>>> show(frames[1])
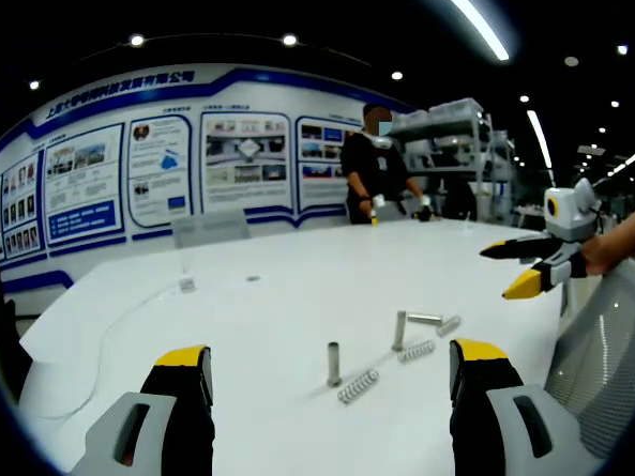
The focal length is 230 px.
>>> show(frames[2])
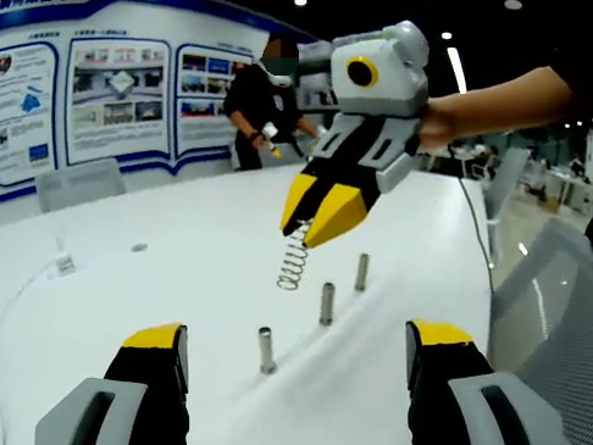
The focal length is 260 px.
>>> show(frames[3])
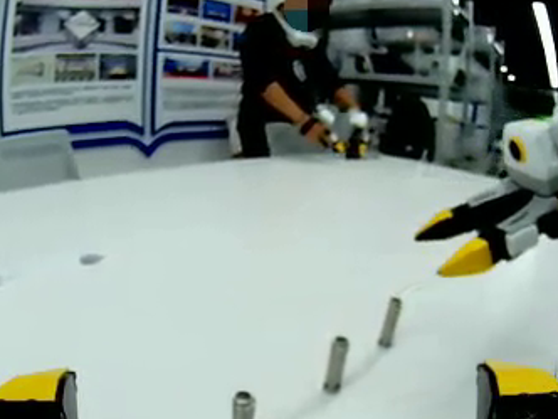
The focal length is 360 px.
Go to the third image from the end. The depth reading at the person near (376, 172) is one hundred fifty-nine centimetres.
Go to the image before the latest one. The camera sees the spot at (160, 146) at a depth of one hundred ninety-nine centimetres.
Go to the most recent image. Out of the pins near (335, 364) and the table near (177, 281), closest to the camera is the pins.
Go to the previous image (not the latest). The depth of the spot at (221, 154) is two hundred fifty-three centimetres.
